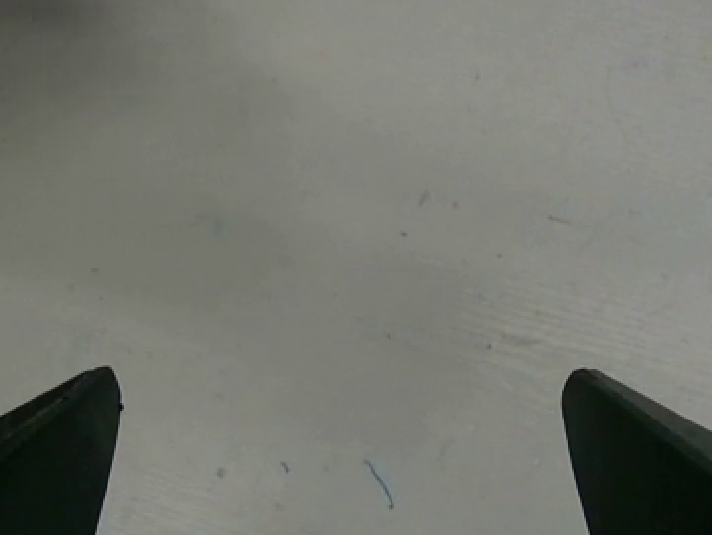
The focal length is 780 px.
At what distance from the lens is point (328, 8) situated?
402mm

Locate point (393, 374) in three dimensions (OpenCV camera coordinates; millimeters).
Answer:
(17, 48, 351)

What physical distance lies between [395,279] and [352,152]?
0.220 feet

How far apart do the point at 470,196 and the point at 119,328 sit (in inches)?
7.18

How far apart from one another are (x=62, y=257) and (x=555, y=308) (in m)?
0.246

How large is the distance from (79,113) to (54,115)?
0.015 metres

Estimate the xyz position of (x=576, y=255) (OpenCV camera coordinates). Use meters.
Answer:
(0.099, -0.005, 0.349)

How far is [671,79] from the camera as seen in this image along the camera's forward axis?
0.360 m

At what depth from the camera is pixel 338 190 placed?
37.7 cm

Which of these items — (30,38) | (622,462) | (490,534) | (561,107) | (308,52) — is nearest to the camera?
(622,462)

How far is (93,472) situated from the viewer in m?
0.135

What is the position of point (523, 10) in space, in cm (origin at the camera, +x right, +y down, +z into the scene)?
(8.1, -12.4, 38.2)

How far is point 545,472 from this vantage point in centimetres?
32.9

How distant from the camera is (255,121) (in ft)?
1.293

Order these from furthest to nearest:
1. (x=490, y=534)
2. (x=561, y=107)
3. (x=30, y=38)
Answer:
(x=30, y=38)
(x=561, y=107)
(x=490, y=534)

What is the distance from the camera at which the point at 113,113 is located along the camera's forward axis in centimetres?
41.1

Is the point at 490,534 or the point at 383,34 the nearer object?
the point at 490,534

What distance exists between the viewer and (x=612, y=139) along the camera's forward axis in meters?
0.358

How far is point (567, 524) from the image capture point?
12.72 inches

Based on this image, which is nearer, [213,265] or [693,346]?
[693,346]

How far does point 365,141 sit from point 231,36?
96mm

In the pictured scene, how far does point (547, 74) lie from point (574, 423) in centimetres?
26.1
